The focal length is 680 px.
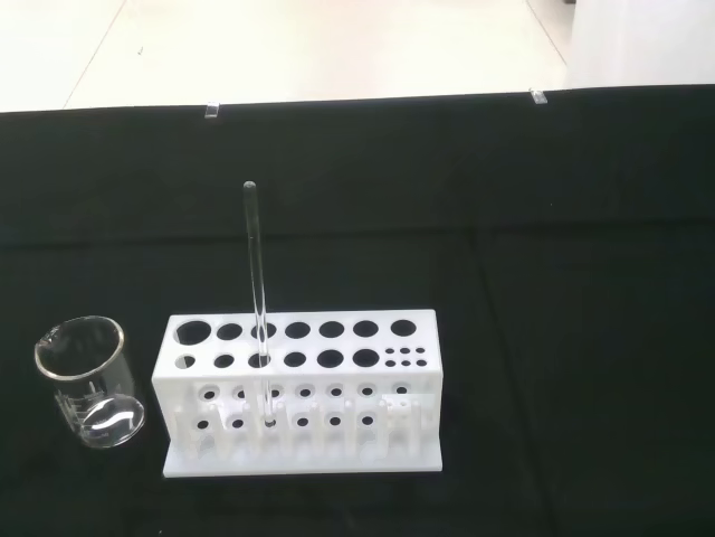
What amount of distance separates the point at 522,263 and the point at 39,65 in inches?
109.20

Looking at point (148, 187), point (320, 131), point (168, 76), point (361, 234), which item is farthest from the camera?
point (168, 76)

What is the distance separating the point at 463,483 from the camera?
1.838 feet

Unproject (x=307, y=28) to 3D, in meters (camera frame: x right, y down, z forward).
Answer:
(-0.244, -1.107, 3.151)

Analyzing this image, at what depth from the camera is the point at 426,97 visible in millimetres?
1070

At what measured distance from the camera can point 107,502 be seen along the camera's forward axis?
0.554 m

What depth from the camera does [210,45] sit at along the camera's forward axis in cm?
303.8

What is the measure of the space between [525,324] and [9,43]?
315.9 centimetres

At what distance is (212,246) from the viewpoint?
2.622ft

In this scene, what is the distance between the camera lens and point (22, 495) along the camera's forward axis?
0.561 meters

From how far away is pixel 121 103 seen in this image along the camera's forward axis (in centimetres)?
264.4

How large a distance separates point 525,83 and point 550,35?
19.04 inches

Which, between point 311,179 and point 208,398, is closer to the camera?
point 208,398

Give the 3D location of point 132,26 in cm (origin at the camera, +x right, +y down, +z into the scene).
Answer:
(-106.4, -113.4, 320.9)

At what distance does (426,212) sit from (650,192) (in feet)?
0.935

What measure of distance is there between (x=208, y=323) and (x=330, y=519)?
0.619 ft

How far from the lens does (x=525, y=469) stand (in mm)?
569

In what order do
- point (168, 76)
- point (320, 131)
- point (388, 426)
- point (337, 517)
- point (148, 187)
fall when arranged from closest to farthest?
point (337, 517)
point (388, 426)
point (148, 187)
point (320, 131)
point (168, 76)

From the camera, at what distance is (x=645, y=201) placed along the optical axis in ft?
2.789

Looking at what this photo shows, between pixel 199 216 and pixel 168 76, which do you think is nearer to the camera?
pixel 199 216

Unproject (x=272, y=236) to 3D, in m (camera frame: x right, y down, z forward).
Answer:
(-0.106, -0.039, 0.811)

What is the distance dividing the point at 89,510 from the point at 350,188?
1.614 ft
